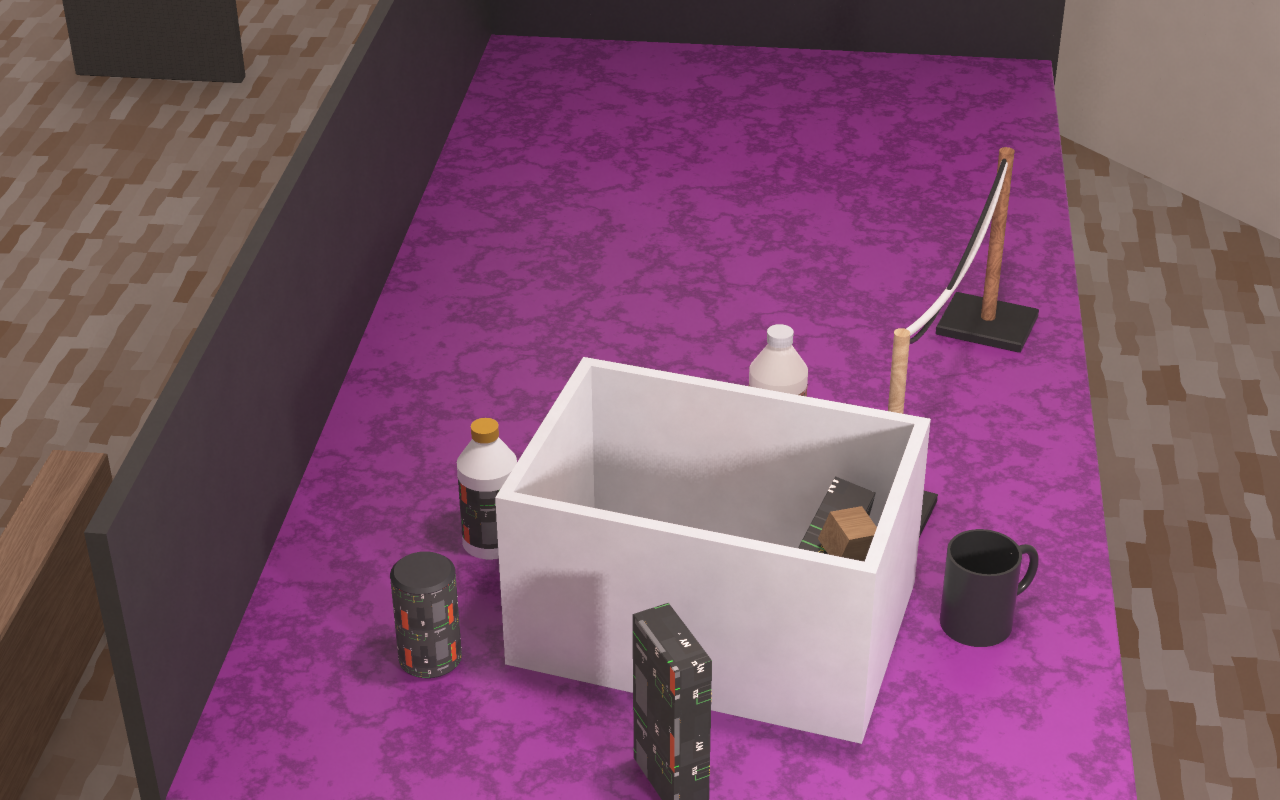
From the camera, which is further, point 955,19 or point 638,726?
point 955,19

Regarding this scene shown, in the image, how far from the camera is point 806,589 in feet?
6.180

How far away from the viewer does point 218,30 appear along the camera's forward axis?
4988mm

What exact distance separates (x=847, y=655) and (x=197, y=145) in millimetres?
3263

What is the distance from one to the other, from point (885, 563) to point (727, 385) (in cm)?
29.9

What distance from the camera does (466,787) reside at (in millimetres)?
1927

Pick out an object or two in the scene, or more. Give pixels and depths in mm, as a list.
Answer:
- mug (983, 586): 2041 mm
- box (671, 705): 1815 mm

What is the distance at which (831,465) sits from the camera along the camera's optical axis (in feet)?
6.906

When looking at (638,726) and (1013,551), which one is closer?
(638,726)

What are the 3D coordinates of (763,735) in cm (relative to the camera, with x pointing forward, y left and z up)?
(198.3, -12.3, -33.5)

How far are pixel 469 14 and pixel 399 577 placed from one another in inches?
54.95

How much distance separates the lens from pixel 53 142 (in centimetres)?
481.0

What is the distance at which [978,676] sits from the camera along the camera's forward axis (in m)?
2.051

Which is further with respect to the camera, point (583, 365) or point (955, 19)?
point (955, 19)

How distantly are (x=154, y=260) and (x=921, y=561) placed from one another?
2.599 meters

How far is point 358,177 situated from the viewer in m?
2.509

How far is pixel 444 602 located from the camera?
2.001m

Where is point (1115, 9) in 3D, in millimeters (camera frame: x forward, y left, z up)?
(4535, -1087, 893)
